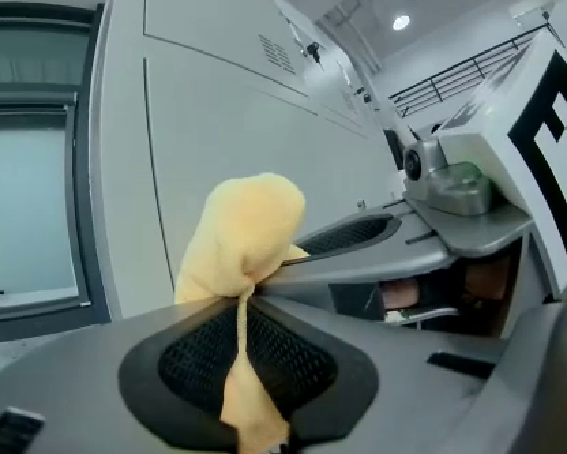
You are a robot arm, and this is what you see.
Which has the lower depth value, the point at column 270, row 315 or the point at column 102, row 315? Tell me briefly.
The closer one is the point at column 270, row 315.
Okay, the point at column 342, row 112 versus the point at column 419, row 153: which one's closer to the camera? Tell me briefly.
The point at column 419, row 153 is the nearer one.
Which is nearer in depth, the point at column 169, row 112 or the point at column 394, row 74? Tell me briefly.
Looks like the point at column 169, row 112.
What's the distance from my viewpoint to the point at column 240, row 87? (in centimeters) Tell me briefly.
It's about 18.0 centimeters away.
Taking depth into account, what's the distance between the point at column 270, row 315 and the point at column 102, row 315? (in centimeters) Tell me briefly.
~76.9 centimeters
